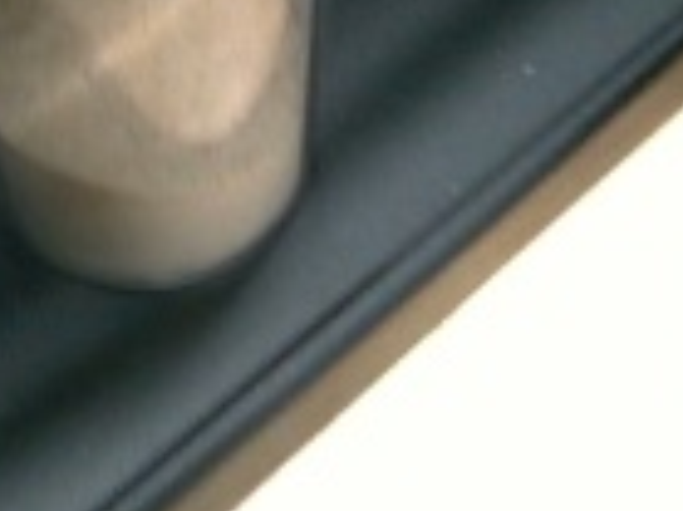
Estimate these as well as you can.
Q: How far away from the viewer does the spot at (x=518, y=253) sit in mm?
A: Close to 218 mm.
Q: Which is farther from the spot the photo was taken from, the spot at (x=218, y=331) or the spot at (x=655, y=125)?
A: The spot at (x=655, y=125) is further away.
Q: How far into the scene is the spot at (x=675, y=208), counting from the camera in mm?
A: Approximately 228 mm.
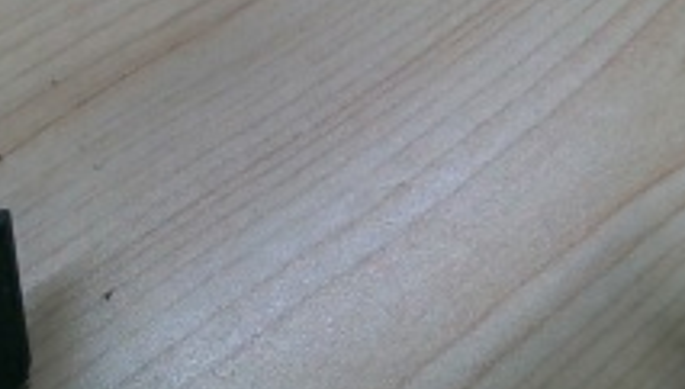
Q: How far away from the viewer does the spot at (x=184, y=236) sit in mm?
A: Close to 99 mm.
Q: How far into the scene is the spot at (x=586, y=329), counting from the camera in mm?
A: Approximately 98 mm.
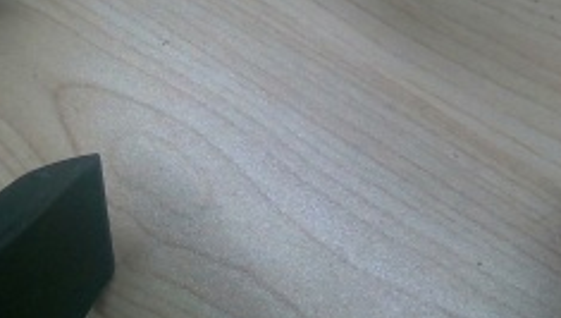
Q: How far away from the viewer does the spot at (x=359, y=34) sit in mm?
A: Close to 89 mm.
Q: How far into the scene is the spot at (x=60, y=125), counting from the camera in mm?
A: Approximately 86 mm.
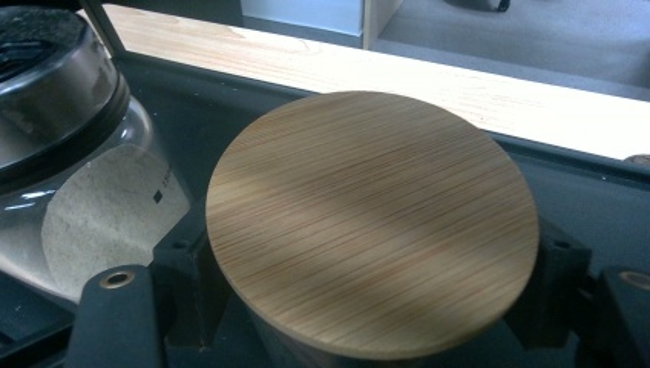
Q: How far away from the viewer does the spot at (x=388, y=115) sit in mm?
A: Close to 87 mm.
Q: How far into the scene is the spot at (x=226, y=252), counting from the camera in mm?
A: Approximately 63 mm.
